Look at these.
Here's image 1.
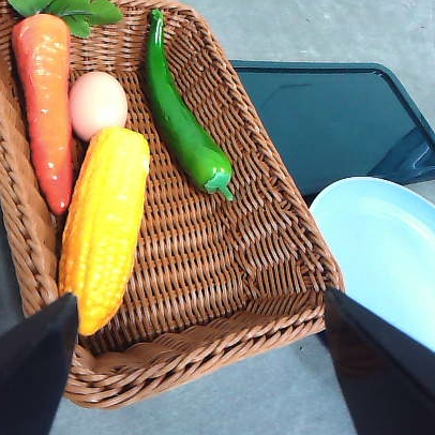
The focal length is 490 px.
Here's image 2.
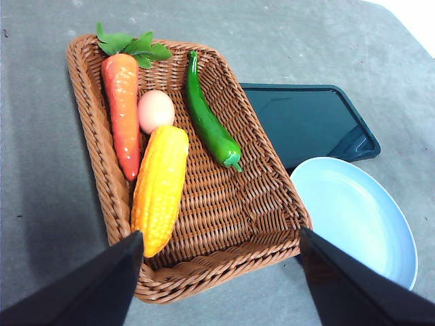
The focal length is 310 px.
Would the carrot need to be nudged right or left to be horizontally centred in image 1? right
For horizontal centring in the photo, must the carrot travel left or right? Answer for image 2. right
